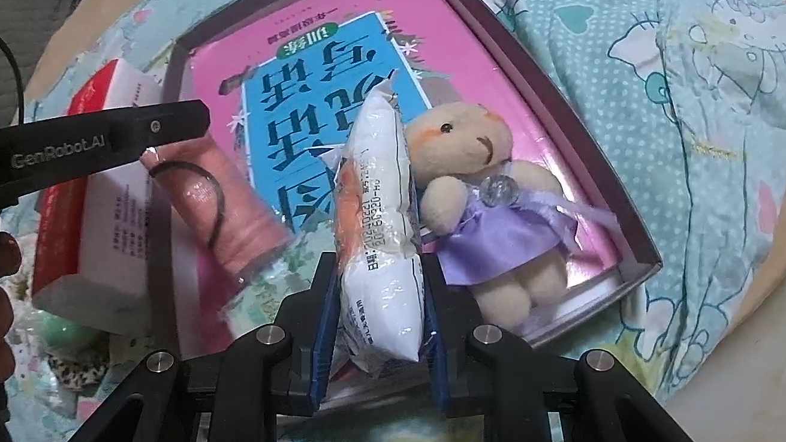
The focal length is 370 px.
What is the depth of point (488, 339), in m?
0.074
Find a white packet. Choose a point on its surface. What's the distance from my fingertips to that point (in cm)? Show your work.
Where the fingertips would meet: at (385, 270), depth ≈ 12.9 cm
White packet: at (380, 226), depth ≈ 10.4 cm
Forward = object depth - fingertip depth = 10.4 - 12.9 = -2.5 cm
Right of the fingertips ≈ -0.2 cm
Down from the fingertips ≈ -2.0 cm
Distance = √(forward² + right² + down²) = √((-2.5)² + (-0.2)² + (-2.0)²) = 3.2 cm
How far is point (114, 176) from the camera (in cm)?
17.7
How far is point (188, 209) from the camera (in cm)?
16.9
